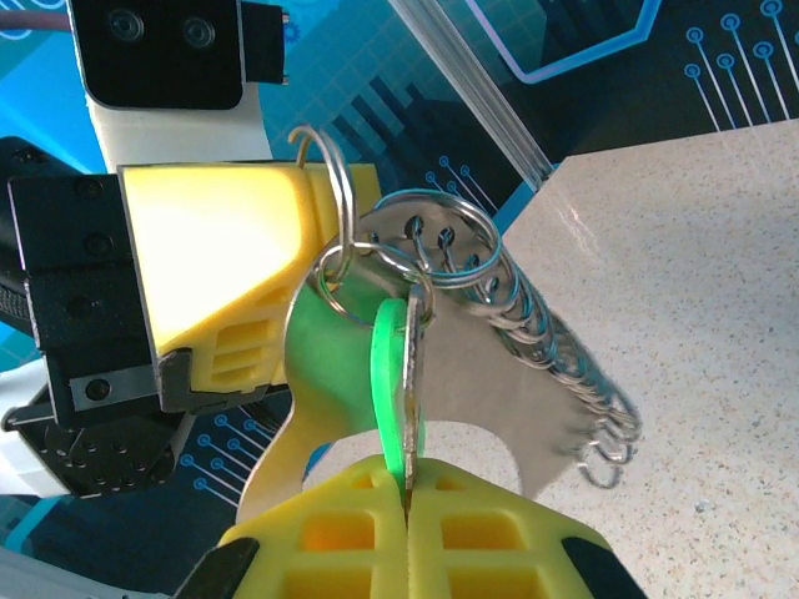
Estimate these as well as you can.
jaw alignment to the green key near (393, 373): Left by 0.1 in; up by 1.2 in.
